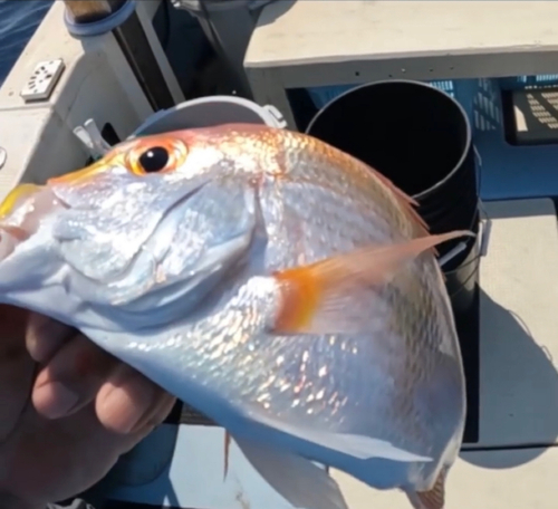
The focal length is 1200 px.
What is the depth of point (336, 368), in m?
1.039
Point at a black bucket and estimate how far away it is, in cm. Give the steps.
Location: (416, 161)
Edges: (365, 85), (477, 279)
Size in pixels = sqrt((477 - 365)^2 + (279 - 85)^2) = 224 px
Real size ≈ 36.0 cm
Depth = focal length * real size / size in pixels = 1200 * 36.0 / 224 = 192.9 cm
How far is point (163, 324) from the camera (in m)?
1.026
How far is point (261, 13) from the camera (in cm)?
225.6
